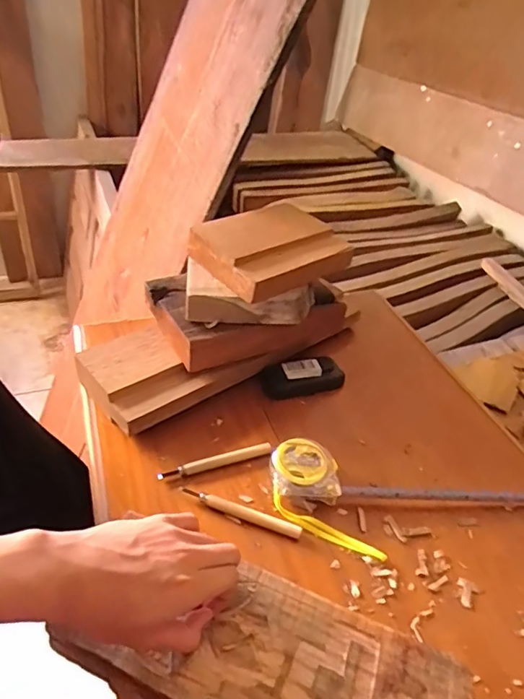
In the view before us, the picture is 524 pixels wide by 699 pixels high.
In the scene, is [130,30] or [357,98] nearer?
[130,30]

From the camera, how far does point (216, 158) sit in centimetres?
68.0

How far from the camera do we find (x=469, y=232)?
4.499ft

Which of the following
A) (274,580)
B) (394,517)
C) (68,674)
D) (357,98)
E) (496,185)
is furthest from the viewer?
(357,98)

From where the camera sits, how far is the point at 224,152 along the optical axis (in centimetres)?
66.9

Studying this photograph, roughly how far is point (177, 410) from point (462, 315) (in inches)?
29.97

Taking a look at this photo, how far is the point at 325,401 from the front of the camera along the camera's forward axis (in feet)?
2.144

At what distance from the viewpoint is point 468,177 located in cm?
136.7

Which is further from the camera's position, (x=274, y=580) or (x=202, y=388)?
(x=202, y=388)

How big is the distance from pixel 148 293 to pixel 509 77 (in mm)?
1189

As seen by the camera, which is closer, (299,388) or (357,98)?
(299,388)

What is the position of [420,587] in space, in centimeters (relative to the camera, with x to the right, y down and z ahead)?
(14.8, 22.3, 46.9)

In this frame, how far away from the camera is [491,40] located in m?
1.319

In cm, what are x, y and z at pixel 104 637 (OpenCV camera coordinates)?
(-10.7, 19.6, 34.1)

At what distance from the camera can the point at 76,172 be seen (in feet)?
4.840

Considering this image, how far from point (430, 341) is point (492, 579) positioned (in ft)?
1.983

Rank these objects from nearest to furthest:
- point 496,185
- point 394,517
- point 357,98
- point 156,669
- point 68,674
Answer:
point 156,669, point 394,517, point 68,674, point 496,185, point 357,98

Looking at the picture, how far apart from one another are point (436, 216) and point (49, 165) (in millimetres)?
1107

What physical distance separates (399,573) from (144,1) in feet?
5.015

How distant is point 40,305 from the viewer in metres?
2.047

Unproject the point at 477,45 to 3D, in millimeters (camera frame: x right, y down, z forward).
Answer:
(585, -824, 1362)

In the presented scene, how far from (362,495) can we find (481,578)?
13.2 centimetres

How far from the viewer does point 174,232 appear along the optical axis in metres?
0.798
